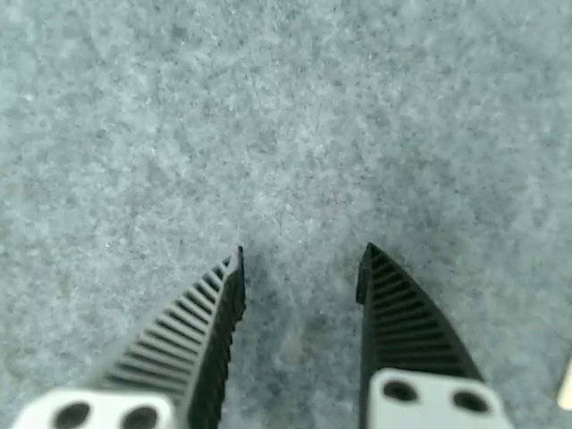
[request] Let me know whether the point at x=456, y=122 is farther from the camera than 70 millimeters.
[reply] Yes
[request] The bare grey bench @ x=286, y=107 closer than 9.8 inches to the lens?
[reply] Yes
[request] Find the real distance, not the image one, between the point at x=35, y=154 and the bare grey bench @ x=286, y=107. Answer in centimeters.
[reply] 7.8 centimeters
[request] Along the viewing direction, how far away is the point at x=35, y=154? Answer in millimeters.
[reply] 122 millimeters
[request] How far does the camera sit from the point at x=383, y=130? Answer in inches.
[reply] 5.4 inches
